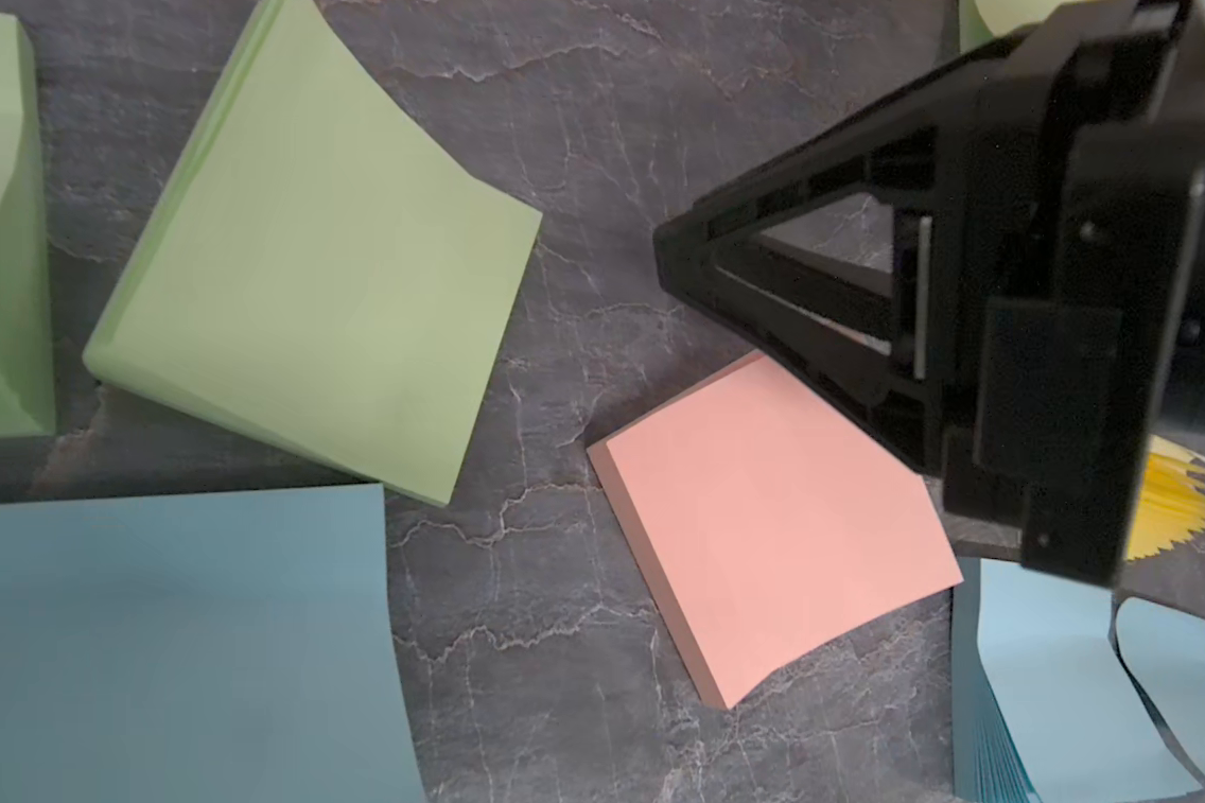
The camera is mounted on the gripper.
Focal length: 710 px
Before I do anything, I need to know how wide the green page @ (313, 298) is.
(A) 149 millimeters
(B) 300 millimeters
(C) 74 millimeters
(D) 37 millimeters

(C)

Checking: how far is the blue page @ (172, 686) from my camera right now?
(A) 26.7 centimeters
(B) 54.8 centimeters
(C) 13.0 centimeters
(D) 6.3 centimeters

(C)

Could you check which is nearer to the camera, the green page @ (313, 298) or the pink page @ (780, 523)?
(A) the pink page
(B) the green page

(B)

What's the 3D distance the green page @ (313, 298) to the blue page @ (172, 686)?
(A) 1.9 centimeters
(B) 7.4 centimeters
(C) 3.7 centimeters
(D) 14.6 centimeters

(B)

